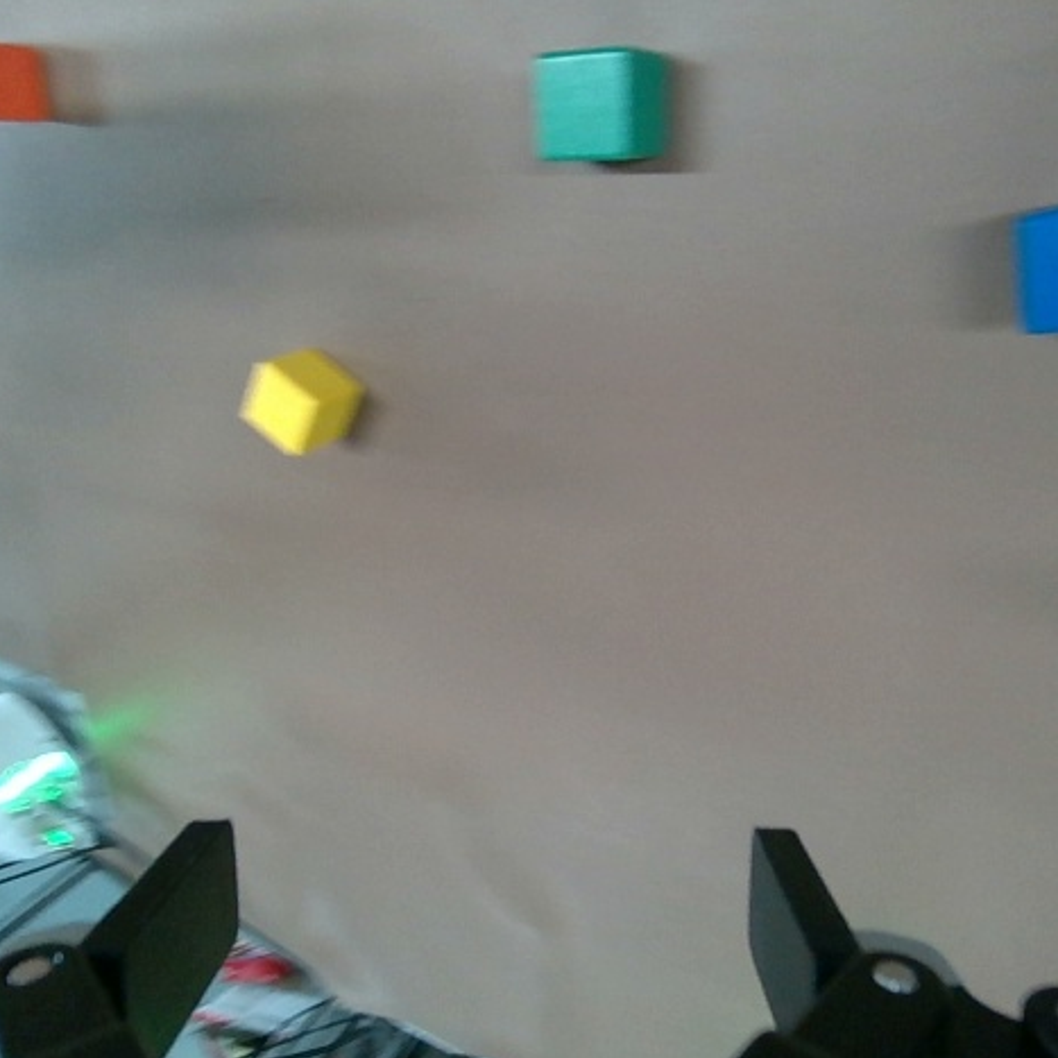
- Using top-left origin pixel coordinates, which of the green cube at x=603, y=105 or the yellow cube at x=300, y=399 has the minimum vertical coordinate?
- The green cube.
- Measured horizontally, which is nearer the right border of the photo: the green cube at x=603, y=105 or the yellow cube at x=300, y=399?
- The green cube.
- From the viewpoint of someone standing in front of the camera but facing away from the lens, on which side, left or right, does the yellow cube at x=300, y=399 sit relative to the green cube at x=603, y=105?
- Left.
